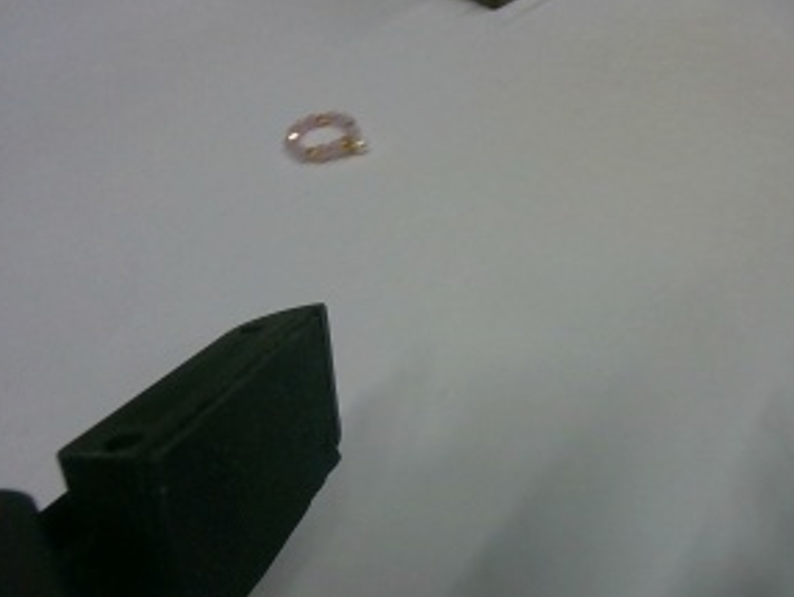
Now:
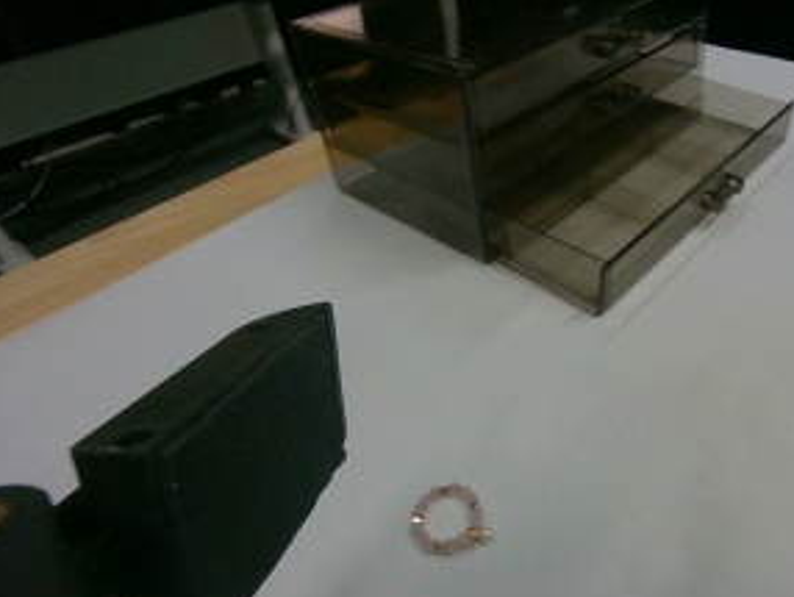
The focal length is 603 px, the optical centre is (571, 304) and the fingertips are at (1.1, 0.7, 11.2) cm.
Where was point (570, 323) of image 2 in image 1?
[463, 15]
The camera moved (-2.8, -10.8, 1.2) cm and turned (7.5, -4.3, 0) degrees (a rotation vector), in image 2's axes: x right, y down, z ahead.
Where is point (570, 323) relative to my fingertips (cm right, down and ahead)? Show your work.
Match in image 1: (463, 15)
Lens distortion: small
Without the rotation = (463, 15) rotated by (-7.5, 4.3, 0) degrees = (514, 109)
Shift in y = 109 - 323 = -214 px
Pixels from centre = 109 - 304 = -195 px
Depth = (focal length * move down - pixels from centre * move ahead) / shift = (603 * (-10.8) - (-195) * 1.2) / (-214) = (-6512.4 - (-234)) / (-214) = -6278.4 / (-214) = 29.3 cm
Right of the camera = (x - centre x) * depth / focal length = (570 - 571) * 29.3 / 603 = 0.0 cm
Down from the camera = (y - centre y) * depth / focal length = (323 - 304) * 29.3 / 603 = 0.9 cm
Offset = (right, down, depth) - fingertips = (0.0, 0.9, 29.3) - (1.1, 0.7, 11.2) = (-1.1, 0.2, 18.1) cm
Between the fingers? no
